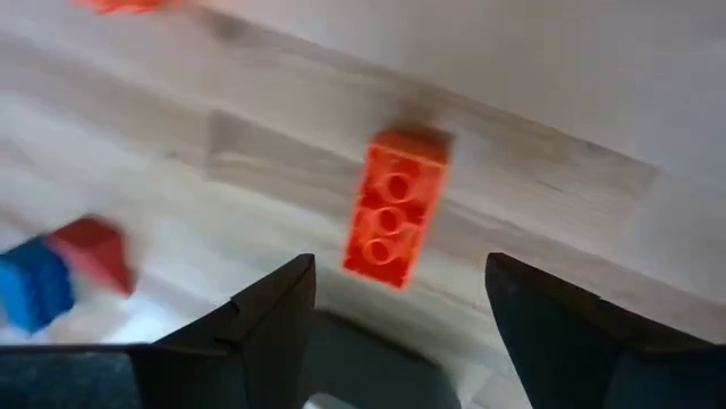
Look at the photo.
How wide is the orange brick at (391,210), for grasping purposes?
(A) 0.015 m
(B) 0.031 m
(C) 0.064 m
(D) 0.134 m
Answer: (B)
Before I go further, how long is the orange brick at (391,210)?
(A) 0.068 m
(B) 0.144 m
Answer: (A)
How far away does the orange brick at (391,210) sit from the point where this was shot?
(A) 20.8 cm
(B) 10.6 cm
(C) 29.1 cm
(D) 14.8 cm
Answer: (D)
